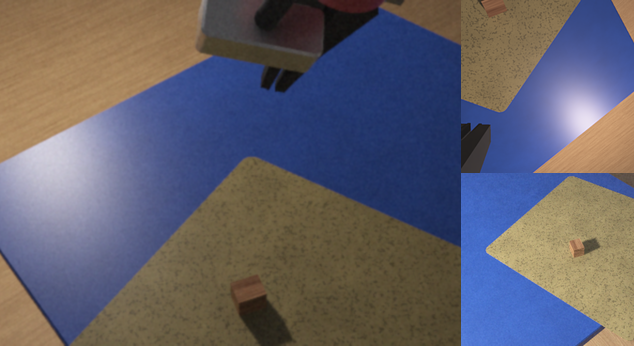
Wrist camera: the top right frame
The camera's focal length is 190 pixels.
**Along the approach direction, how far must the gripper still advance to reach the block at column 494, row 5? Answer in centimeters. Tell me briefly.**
Something like 21.0 centimeters.

